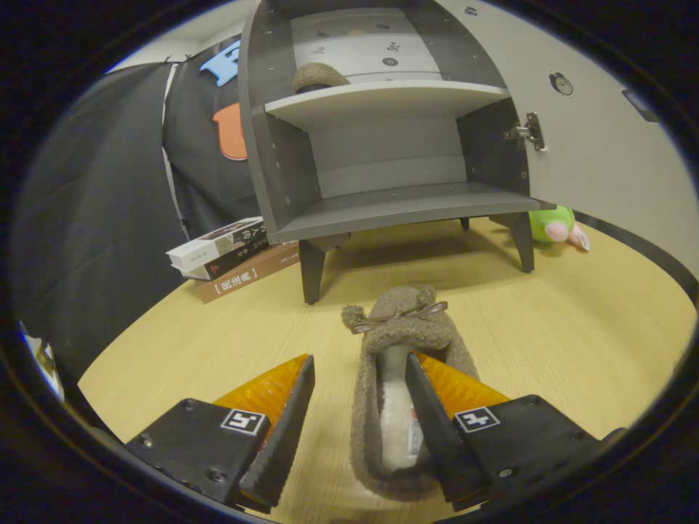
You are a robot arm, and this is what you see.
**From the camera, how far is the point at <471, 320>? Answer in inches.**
9 inches

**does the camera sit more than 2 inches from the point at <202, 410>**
Yes

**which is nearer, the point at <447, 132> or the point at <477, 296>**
The point at <477, 296>

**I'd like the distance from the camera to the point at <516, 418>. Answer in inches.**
2 inches

